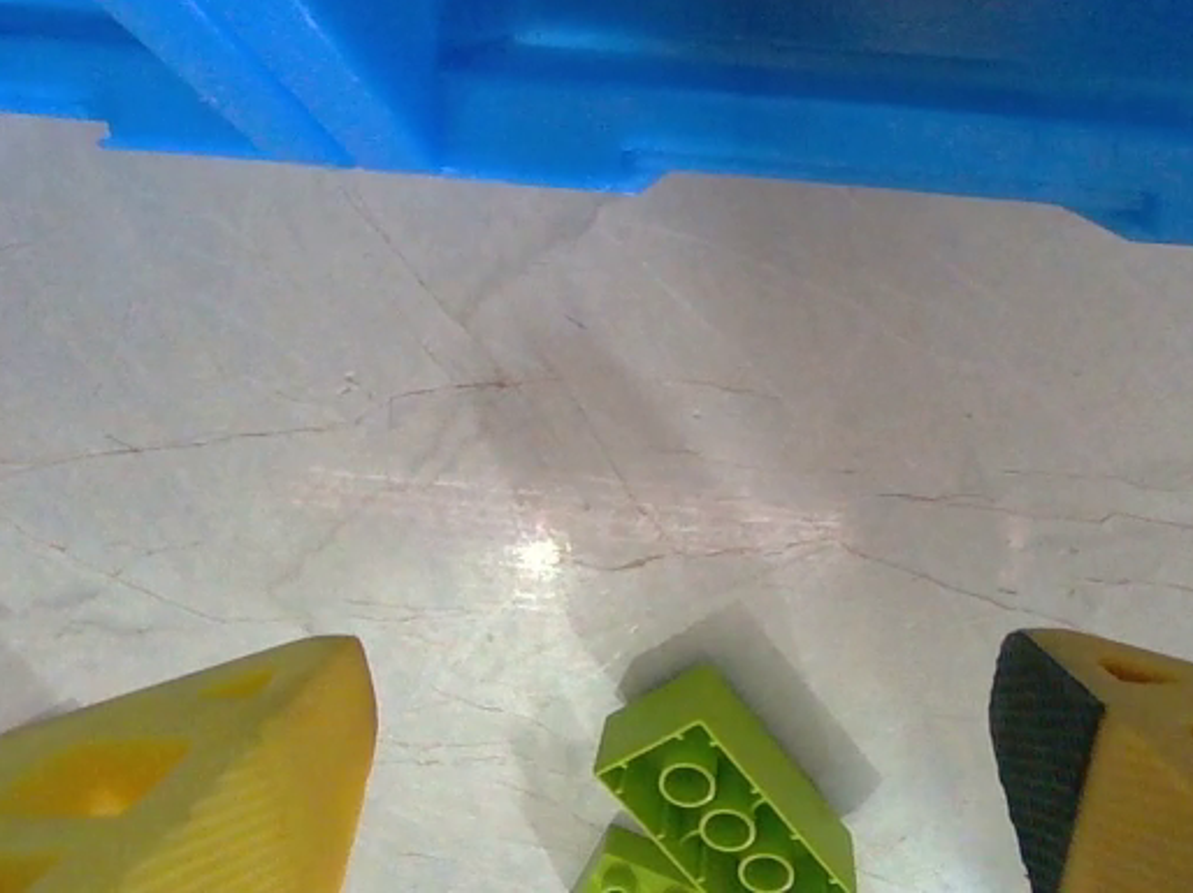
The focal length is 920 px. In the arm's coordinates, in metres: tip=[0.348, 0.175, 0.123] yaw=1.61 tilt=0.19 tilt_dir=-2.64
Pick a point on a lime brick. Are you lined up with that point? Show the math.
Lime brick: at (727, 801)
Going straight down, the gripper lands at: (723, 357)
Gap right in the picture ≈ 0.001 m
Gap up in the picture ≈ -0.104 m
Picture right, in the arm's axes = (cos(yaw), sin(yaw)) = (cos(1.61), sin(1.61)) = (-0.039, 0.999)
Picture up, in the arm's axes = (-sin(yaw), cos(yaw)) = (-0.999, -0.039)
Move = gap right · picture right + gap up · picture up = 0.001 · (-0.039, 0.999) + (-0.104) · (-0.999, -0.039) = (0.104, 0.005) m
Goal = tip + move = (0.348, 0.175) + (0.104, 0.005) = (0.452, 0.180) m
Distance to move = √(0.104² + 0.005²) = 0.104 m
Lined up (within 0.02 m)? 0.104 ≥ 0.02, so no
